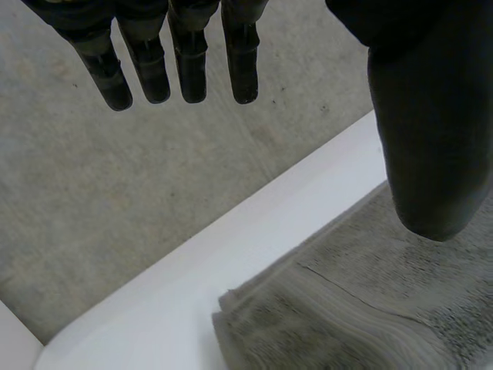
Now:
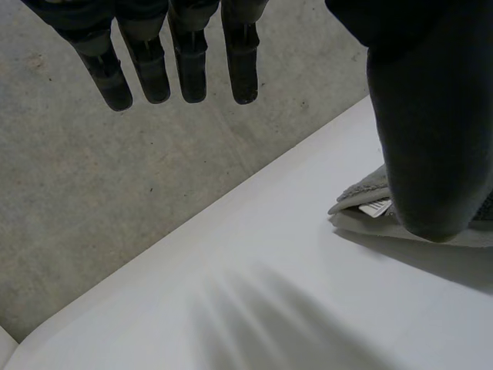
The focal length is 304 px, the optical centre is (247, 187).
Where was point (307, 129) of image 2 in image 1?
[327, 134]
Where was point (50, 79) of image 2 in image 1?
[75, 85]
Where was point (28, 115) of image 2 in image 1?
[54, 121]
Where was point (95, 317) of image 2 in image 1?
[123, 324]
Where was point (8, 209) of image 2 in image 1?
[35, 213]
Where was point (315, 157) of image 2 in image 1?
[339, 163]
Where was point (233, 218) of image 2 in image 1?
[258, 225]
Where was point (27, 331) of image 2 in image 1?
[52, 334]
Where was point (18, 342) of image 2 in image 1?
[44, 345]
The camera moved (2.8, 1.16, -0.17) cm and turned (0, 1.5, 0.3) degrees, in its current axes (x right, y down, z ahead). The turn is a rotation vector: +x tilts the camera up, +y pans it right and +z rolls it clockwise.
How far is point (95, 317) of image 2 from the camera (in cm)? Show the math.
Match in image 1: (123, 324)
Lens distortion: small
Corrected for the turn = (123, 324) rotated by (0, -1.5, -0.3) degrees = (114, 326)
Shift in x = 114 − 95 = 19 px
Pixels from centre = 114 − 247 = -133 px
Depth = (focal length × move right − pixels from centre × move ahead) / shift = (304 × 2.8 − (-133) × (-0.17)) / 19 = (851.2 − 22.61) / 19 = 828.59 / 19 = 43.6 cm
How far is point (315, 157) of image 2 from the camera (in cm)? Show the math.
Match in image 1: (339, 163)
Lens distortion: small
Corrected for the turn = (339, 163) rotated by (0, -1.5, -0.3) degrees = (330, 163)
Shift in x = 330 − 315 = 15 px
Pixels from centre = 330 − 247 = 83 px
Depth = (focal length × move right − pixels from centre × move ahead) / shift = (304 × 2.8 − 83 × (-0.17)) / 15 = (851.2 − (-14.11)) / 15 = 865.31 / 15 = 57.7 cm
